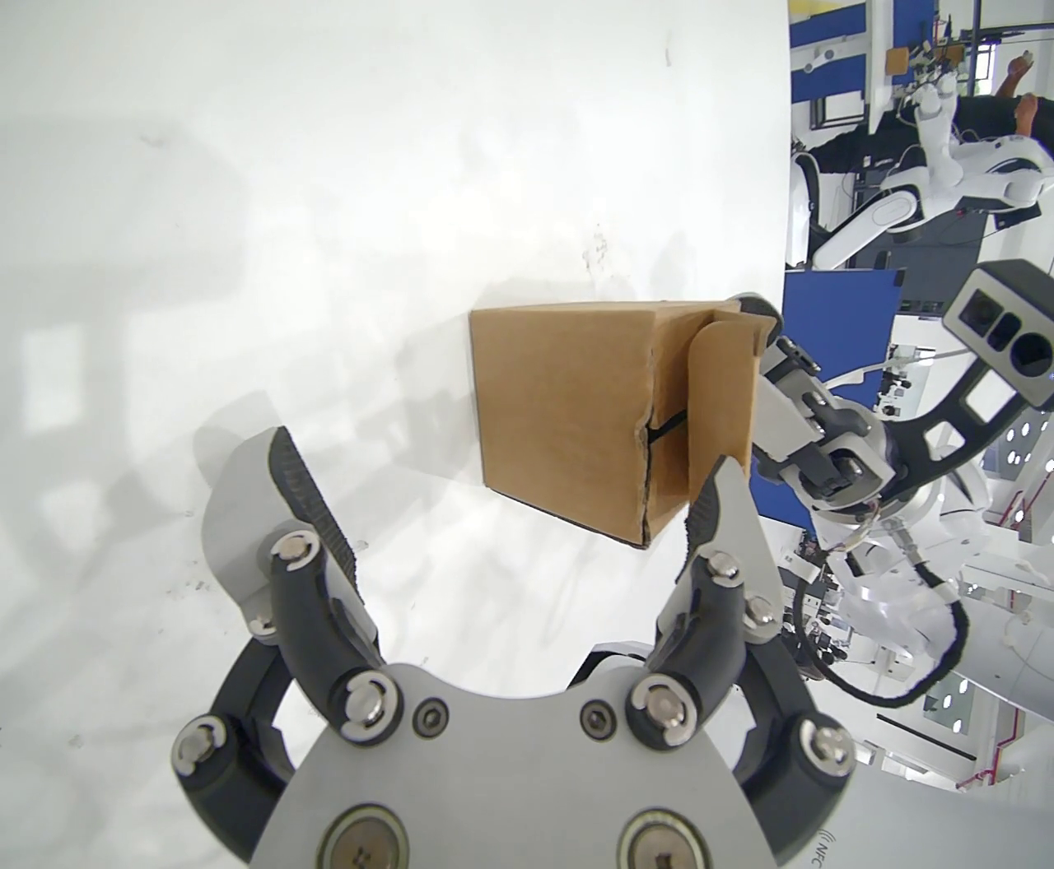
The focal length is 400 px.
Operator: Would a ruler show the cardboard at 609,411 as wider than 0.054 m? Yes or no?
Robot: Yes.
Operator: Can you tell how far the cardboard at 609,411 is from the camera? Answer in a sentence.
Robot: The camera is separated from the cardboard at 609,411 by 13.1 cm.
